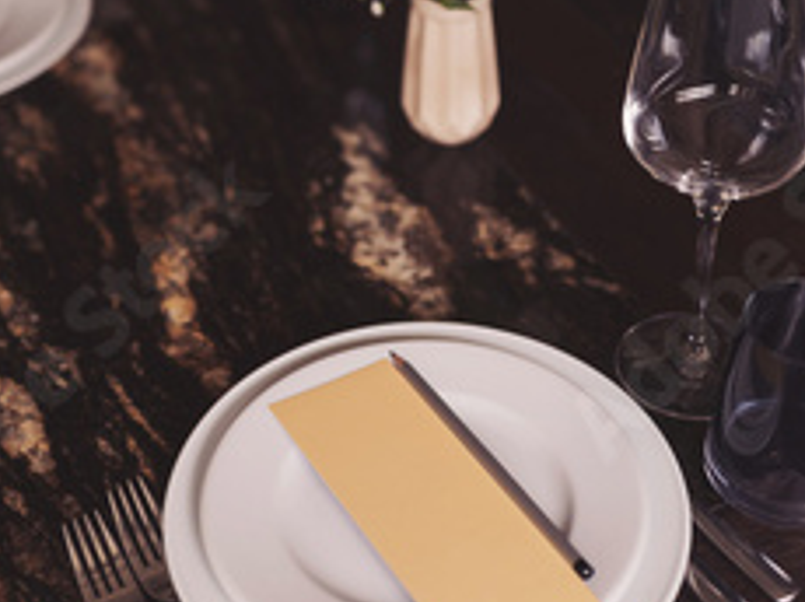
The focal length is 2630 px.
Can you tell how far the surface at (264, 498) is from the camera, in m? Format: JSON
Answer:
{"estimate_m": 1.22}
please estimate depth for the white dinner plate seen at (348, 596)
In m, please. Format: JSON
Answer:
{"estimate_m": 1.18}
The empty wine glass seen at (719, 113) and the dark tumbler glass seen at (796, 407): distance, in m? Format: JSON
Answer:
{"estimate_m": 0.16}
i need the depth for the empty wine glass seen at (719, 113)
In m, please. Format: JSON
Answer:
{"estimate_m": 1.28}
